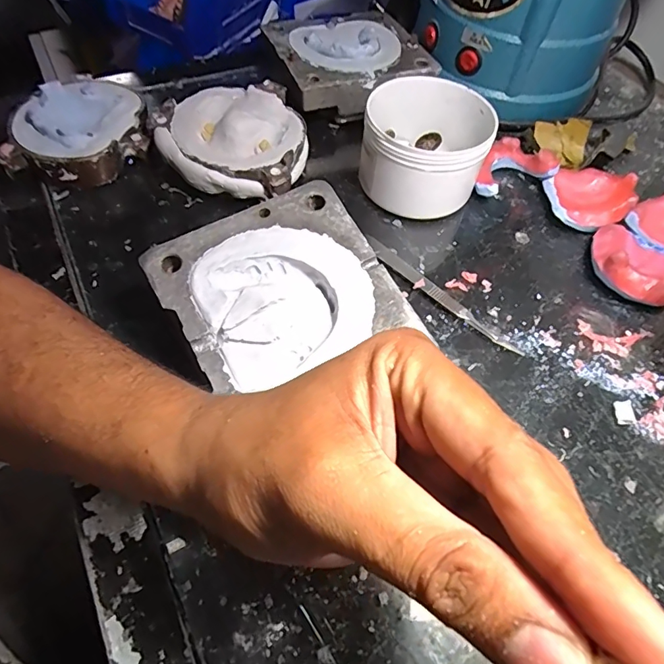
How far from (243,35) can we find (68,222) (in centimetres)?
31.2

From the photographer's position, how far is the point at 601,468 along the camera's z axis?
0.852 ft

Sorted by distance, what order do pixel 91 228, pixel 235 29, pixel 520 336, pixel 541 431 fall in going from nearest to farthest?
pixel 541 431, pixel 520 336, pixel 91 228, pixel 235 29

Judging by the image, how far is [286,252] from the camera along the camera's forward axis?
25.5 centimetres

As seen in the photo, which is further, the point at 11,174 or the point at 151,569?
the point at 11,174

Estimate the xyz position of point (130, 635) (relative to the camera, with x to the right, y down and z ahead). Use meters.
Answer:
(-0.089, 0.133, 0.205)

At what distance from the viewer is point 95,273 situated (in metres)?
0.309

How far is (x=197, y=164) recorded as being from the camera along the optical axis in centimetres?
32.9

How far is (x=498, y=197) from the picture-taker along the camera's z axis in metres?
0.376

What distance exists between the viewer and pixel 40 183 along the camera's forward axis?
339mm

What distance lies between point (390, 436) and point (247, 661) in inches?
5.74

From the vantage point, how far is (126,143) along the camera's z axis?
1.142ft

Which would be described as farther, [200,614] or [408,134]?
[408,134]

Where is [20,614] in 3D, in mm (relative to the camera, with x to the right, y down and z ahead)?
(-279, 254, 419)

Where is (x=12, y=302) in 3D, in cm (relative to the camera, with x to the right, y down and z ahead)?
(-14.5, -1.3, 21.2)

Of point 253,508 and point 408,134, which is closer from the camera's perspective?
point 253,508

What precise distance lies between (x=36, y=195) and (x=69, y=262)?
0.226ft

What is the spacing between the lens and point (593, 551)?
0.287 ft

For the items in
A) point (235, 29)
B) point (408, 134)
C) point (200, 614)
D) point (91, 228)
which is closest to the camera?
point (200, 614)

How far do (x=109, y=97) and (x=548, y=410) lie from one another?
0.384 metres

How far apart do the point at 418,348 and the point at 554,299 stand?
230 millimetres

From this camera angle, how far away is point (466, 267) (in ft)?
1.084

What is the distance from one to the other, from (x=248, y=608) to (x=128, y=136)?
0.328 m
